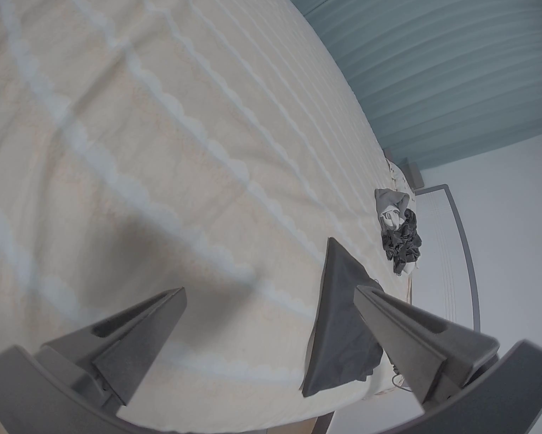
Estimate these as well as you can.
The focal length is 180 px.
Input: Is the camera more than 3 inches away from point 190,225?
A) Yes B) No
Output: A
Input: Quick one: depth of point 275,51?
A) 3.3 inches B) 11.1 inches C) 6.0 inches D) 20.4 inches
Output: B
Input: How much distance separates the camera from point 225,335?
A) 5.0 inches B) 8.6 inches
Output: A
Input: Depth to point 294,179, please.
A) 6.4 inches B) 9.2 inches
Output: B
Input: So how far away from us is point 354,322 in this picture?
A) 6.7 inches B) 10.6 inches C) 4.2 inches
Output: B
